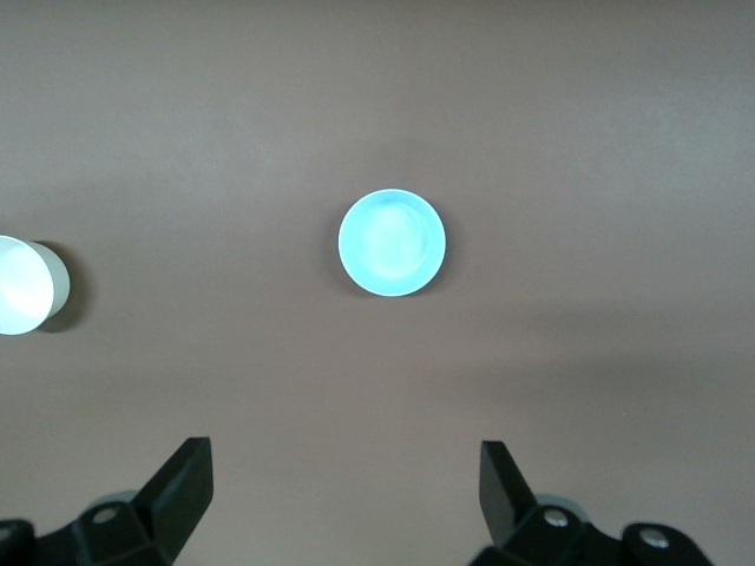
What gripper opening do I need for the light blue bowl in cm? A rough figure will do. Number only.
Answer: 12
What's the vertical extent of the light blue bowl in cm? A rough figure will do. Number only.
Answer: 2
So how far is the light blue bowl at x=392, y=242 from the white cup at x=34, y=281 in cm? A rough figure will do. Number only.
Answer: 44
